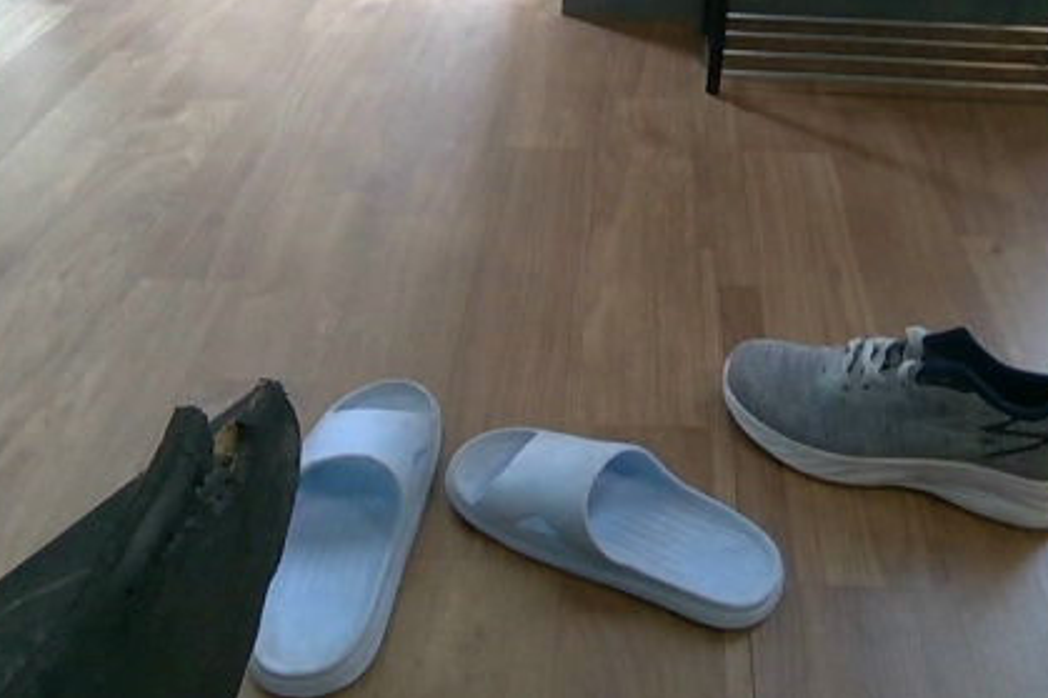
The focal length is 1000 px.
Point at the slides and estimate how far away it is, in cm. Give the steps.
Location: (611, 526)
Edge pixels: (455, 452), (784, 580)
Size in pixels = √((784 - 455)² + (580 - 452)²) = 353 px
Real size ≈ 24.1 cm
Depth = focal length · real size / size in pixels = 1000 · 24.1 / 353 = 68.3 cm
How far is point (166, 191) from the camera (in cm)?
102.1
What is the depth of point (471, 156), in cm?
109.1
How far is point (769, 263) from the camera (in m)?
0.927
